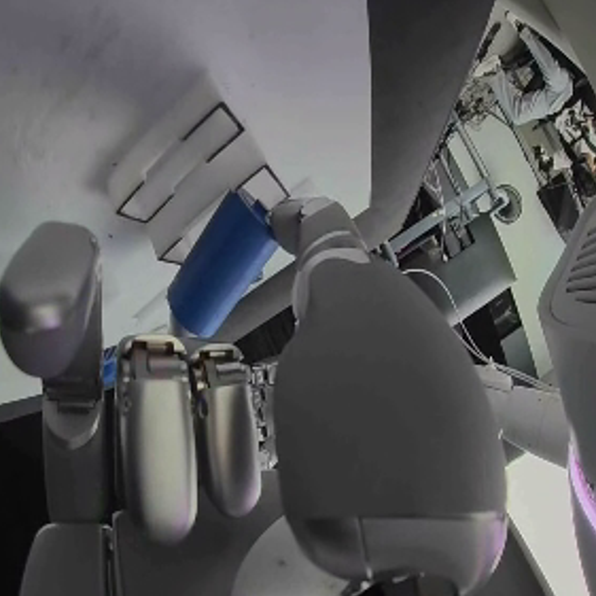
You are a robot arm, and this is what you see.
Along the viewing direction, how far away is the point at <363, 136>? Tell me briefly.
The camera is 0.186 m from the point at <363, 136>.
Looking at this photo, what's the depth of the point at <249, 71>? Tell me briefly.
Estimated at 0.095 m.
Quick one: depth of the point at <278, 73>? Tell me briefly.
Looks like 0.103 m.
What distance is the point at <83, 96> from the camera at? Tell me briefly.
That's 0.062 m.
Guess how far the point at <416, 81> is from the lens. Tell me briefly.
Maybe 0.164 m.
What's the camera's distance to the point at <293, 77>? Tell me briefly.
Depth: 0.109 m.
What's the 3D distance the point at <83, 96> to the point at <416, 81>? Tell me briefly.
I'd say 0.189 m.
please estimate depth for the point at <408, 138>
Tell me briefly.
Around 0.236 m.
